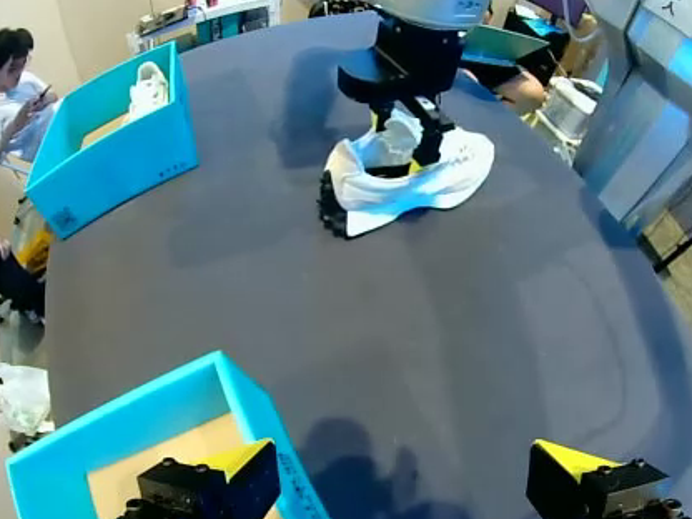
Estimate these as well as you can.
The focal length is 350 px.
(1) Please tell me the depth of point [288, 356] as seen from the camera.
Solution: ~38.5 cm.
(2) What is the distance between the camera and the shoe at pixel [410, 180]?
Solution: ~42.6 cm.
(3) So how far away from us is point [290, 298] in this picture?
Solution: ~42.6 cm.
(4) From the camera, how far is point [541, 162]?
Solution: ~57.9 cm.
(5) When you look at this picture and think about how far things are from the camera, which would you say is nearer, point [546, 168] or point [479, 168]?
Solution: Point [479, 168].
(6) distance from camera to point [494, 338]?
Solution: ~39.2 cm.
